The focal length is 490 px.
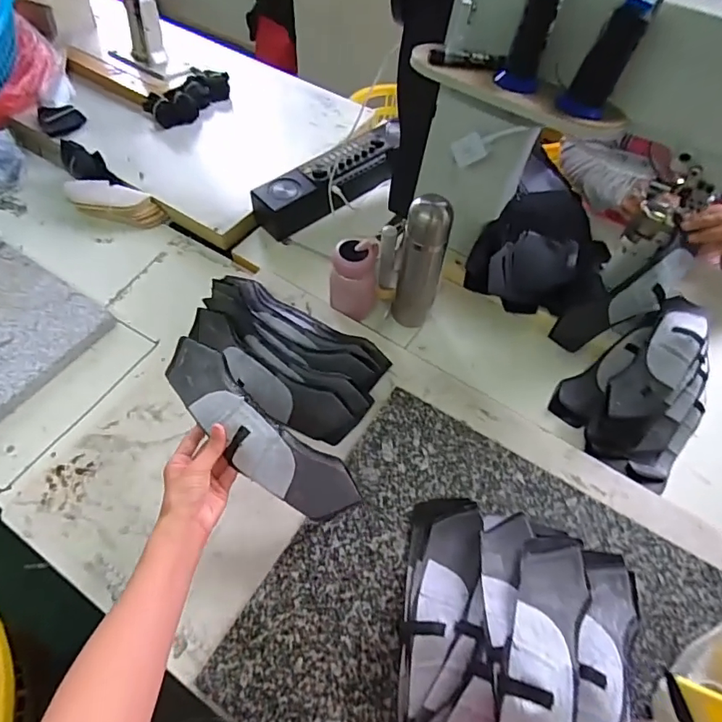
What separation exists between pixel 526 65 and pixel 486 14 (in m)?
0.12

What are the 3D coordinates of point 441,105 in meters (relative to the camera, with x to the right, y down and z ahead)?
(0.129, -0.409, 0.780)

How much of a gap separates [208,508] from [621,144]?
1022 millimetres

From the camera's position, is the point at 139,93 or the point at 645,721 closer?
the point at 645,721

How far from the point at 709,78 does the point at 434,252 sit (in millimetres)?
405

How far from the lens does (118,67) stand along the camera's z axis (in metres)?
1.24

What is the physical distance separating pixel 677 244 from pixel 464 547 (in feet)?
1.86

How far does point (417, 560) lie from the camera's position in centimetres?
60.2

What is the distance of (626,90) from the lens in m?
0.72

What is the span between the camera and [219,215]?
0.96 metres

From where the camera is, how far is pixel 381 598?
0.59 m

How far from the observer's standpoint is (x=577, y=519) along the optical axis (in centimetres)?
65.2

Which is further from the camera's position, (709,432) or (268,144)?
(268,144)

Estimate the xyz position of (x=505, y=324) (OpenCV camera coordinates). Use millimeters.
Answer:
(240, -61, 811)

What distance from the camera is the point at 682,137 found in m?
0.66

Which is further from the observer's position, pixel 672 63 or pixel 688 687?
pixel 672 63

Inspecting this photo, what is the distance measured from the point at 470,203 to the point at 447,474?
0.47 metres

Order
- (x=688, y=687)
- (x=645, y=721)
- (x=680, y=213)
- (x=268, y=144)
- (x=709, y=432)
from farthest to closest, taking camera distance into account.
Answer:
(x=268, y=144), (x=709, y=432), (x=680, y=213), (x=645, y=721), (x=688, y=687)

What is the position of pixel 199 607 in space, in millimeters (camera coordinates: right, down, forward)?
(-197, 301, 593)

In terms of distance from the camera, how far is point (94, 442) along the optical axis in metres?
0.69

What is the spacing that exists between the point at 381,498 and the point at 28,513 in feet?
1.52

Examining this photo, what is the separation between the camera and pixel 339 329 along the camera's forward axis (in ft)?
2.66

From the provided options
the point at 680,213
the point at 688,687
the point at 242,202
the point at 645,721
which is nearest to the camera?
the point at 688,687
